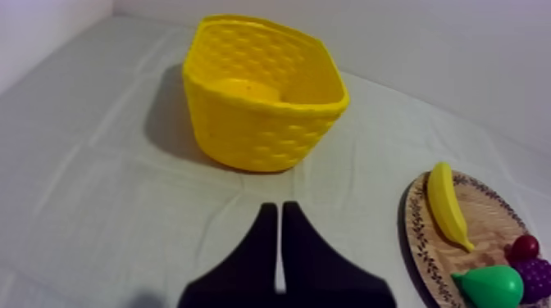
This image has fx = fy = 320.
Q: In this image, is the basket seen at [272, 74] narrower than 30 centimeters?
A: Yes
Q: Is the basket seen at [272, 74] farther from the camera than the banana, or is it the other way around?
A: The basket
